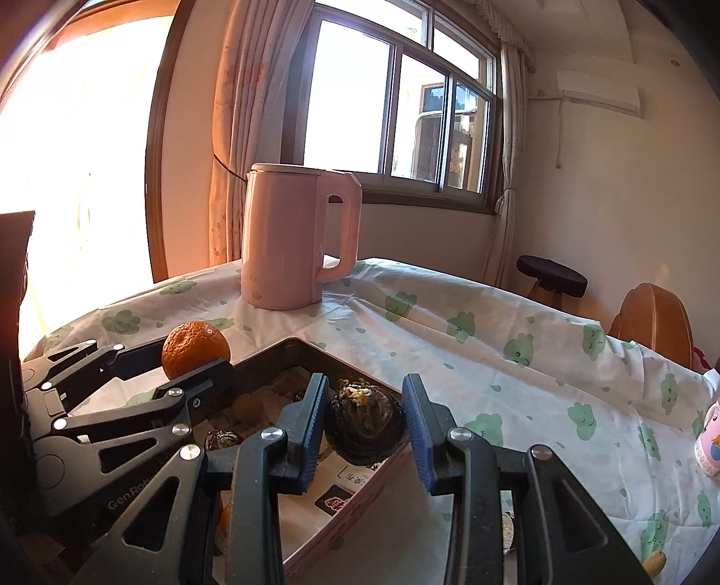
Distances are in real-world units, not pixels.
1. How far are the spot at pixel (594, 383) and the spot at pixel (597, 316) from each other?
about 220.0 centimetres
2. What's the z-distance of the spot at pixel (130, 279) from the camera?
about 79.1 centimetres
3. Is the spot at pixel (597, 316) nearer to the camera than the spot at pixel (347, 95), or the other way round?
the spot at pixel (347, 95)
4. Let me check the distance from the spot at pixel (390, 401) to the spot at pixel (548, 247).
about 251.6 centimetres
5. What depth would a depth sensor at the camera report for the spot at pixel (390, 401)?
about 11.0 centimetres
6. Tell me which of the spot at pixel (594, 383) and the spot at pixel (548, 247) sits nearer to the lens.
the spot at pixel (594, 383)
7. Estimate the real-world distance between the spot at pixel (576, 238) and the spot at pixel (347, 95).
about 203.5 centimetres
